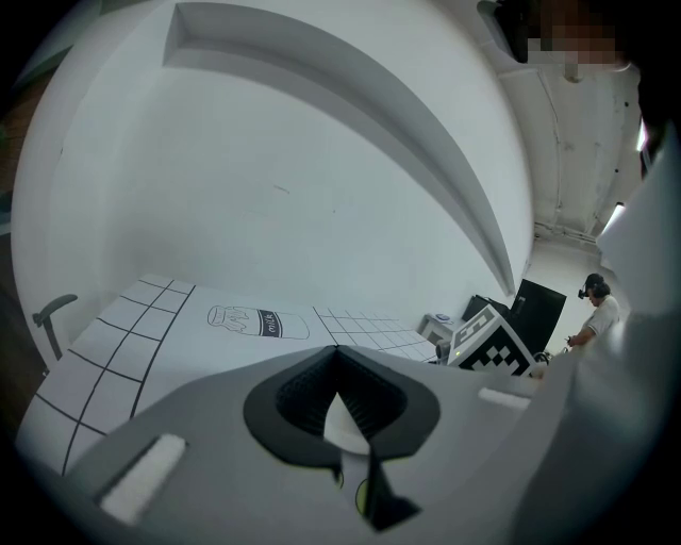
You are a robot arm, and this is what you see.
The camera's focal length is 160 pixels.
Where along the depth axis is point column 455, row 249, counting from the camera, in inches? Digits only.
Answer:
33.8
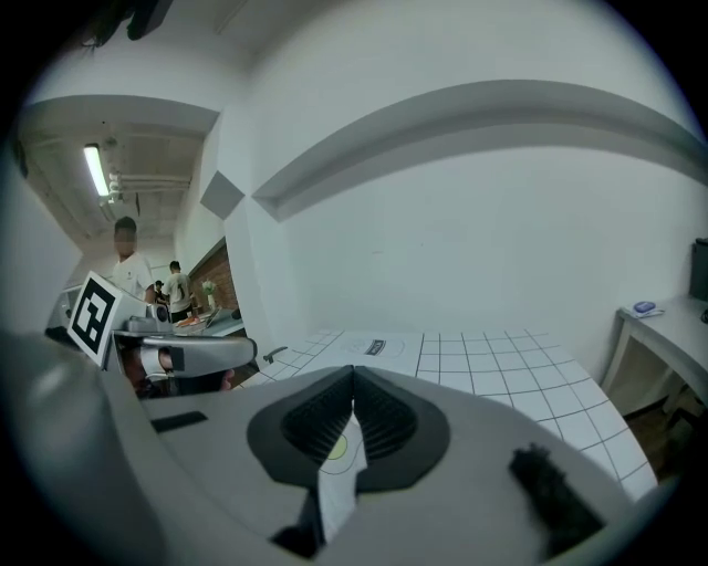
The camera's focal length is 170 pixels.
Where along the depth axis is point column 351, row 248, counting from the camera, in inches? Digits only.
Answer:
27.0
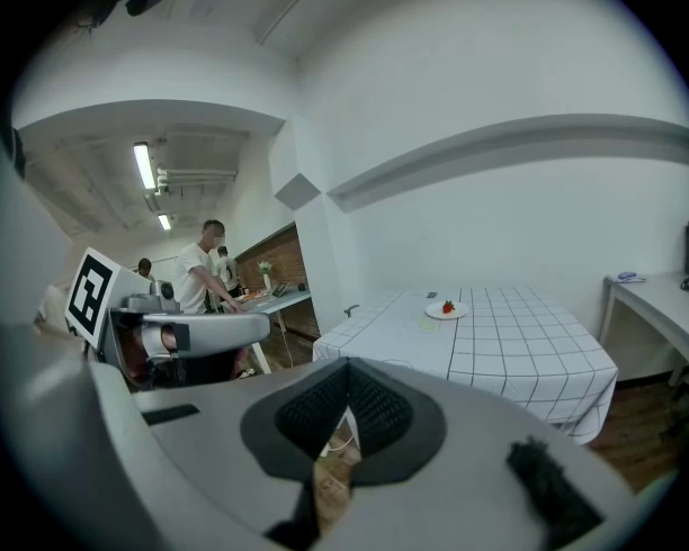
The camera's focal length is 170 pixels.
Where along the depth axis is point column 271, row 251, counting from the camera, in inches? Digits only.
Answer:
85.3
